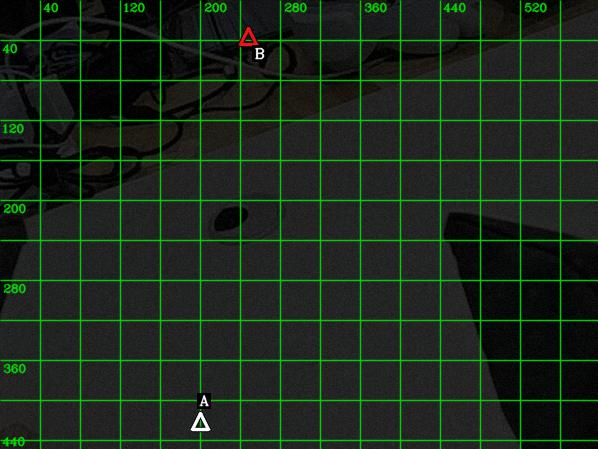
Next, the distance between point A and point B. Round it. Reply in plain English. approx 60 centimetres
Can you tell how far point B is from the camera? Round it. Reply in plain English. 72 centimetres, roughly.
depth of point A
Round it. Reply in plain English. Close to 24 centimetres.
